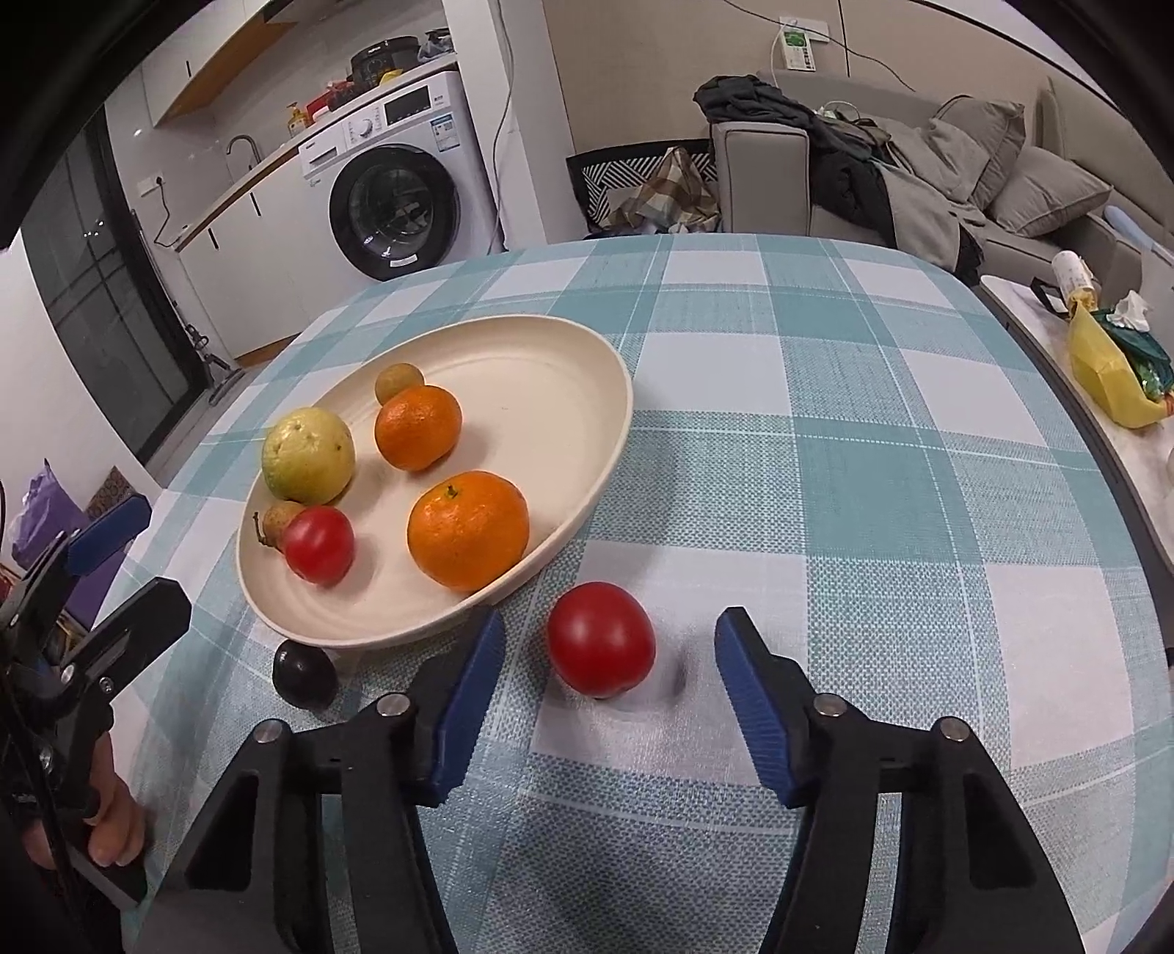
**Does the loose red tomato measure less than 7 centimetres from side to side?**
yes

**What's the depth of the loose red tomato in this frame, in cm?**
approx. 10.8 centimetres

